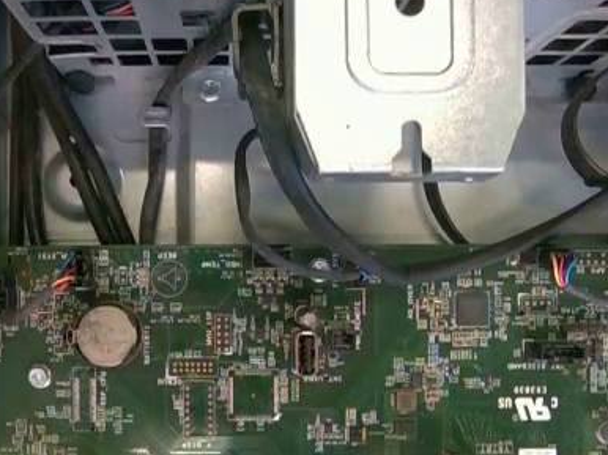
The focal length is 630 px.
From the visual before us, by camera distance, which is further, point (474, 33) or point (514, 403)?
point (514, 403)

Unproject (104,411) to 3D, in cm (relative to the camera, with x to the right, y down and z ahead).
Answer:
(-6.7, 6.2, 19.9)

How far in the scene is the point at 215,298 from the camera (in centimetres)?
20.8

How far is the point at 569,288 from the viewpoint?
204 millimetres

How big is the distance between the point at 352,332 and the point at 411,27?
10.4 cm

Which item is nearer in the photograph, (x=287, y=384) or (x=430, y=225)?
(x=287, y=384)

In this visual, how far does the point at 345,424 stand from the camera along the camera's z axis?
0.684 ft

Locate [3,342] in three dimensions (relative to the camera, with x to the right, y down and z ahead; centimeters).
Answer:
(-10.1, 3.8, 19.8)

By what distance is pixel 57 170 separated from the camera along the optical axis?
220mm

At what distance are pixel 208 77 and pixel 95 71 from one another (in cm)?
4.0

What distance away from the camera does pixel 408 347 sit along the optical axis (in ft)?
0.70

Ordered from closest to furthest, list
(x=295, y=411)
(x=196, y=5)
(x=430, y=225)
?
(x=196, y=5), (x=295, y=411), (x=430, y=225)

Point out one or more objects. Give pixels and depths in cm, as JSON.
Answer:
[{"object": "drive cage", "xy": [407, 30], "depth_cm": 13.7}]

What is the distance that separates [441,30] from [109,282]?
12.9 cm

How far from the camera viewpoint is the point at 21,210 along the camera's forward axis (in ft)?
0.71

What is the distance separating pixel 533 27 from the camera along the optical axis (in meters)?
0.20

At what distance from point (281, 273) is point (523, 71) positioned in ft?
0.33

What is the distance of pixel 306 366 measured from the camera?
19.9 centimetres
